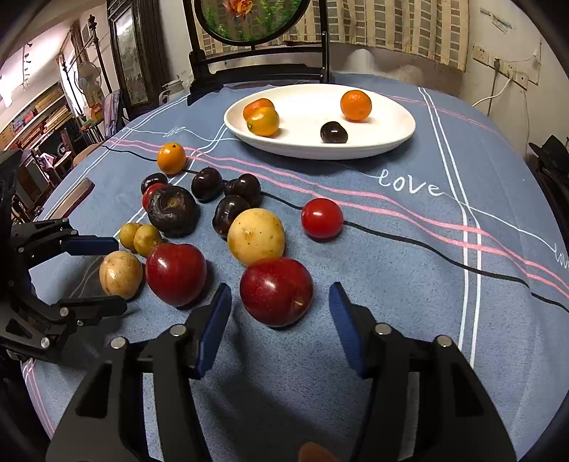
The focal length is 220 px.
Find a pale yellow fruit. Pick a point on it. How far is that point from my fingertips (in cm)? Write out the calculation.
Where the fingertips would meet: at (283, 292), depth ≈ 12.9 cm
Pale yellow fruit: at (255, 236), depth ≈ 12.5 cm
Ahead = object depth - fingertip depth = 12.5 - 12.9 = -0.4 cm
Right of the fingertips ≈ -1.6 cm
Down from the fingertips ≈ -3.4 cm
Total distance = √(ahead² + right² + down²) = √((-0.4)² + (-1.6)² + (-3.4)²) = 3.8 cm
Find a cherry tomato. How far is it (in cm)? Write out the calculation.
Pixel: (320, 215)
Opposite edges: (301, 218), (343, 218)
Size in pixels = 343 - 301 = 42 px
Real size ≈ 2.9 cm
Distance = focal length · real size / size in pixels = 220 · 2.9 / 42 = 15.2 cm
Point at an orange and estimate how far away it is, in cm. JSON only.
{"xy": [354, 103], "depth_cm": 24.8}
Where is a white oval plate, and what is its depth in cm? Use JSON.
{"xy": [305, 106], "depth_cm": 31.3}
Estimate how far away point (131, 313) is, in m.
0.13
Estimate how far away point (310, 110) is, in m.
0.30
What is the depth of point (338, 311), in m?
0.10
